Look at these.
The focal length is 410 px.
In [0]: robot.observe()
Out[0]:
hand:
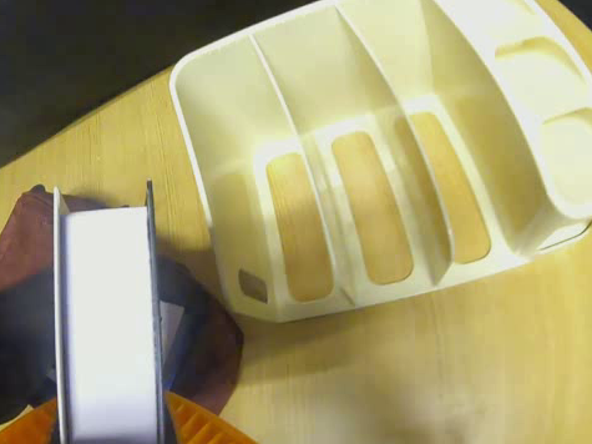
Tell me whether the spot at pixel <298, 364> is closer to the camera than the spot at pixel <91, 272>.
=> nope
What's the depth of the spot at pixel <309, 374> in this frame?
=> around 15.6 in
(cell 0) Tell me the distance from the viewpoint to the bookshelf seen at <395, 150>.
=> around 16.5 in
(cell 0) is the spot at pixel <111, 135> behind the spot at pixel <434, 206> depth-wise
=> yep
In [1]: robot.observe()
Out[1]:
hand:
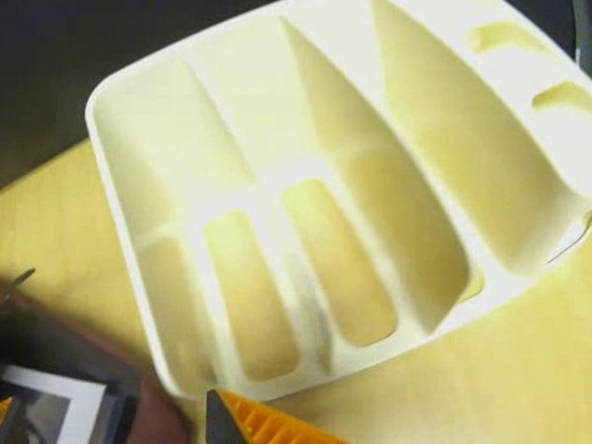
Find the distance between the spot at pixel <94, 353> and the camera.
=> around 9.9 in
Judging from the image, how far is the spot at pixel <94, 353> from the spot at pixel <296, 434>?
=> around 8.2 in
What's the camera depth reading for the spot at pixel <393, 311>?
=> around 12.4 in
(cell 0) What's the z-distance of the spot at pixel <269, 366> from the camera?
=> around 15.9 in
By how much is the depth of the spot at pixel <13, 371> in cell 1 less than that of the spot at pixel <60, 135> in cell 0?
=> 15.3 in
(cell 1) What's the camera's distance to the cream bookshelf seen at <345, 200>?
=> around 13.9 in
